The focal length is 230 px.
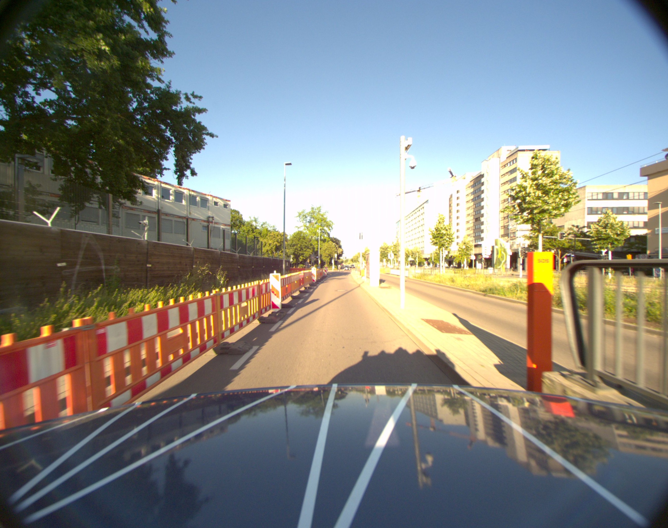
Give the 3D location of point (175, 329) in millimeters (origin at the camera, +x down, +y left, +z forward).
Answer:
(863, 2201, 3232)

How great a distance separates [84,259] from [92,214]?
15652mm

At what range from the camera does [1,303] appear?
14.6ft

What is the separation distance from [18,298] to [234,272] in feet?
32.6

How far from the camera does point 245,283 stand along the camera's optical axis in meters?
13.8

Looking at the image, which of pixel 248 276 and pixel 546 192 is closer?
pixel 546 192

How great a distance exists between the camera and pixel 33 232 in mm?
4951

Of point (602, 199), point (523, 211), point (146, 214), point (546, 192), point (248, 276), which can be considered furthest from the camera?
point (602, 199)

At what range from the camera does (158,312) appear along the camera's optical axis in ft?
21.8

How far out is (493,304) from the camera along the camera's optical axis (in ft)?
30.0

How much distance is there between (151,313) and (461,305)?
1007cm

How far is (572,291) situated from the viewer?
2.02 metres

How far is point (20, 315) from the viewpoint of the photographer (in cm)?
447

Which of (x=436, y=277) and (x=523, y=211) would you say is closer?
(x=523, y=211)

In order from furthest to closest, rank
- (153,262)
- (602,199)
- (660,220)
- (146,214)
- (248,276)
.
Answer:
(602,199), (660,220), (146,214), (248,276), (153,262)

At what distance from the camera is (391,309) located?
25.1 ft

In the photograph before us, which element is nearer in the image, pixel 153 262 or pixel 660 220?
pixel 153 262

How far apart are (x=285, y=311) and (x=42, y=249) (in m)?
5.90

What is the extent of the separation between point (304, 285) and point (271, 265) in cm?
822

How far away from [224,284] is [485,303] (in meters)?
11.7

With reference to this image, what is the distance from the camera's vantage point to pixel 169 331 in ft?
10.2

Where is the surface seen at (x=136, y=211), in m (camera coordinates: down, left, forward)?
(-4.45, 15.95, 18.83)

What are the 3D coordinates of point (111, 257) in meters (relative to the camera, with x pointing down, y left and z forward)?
(-0.26, 6.35, 6.65)
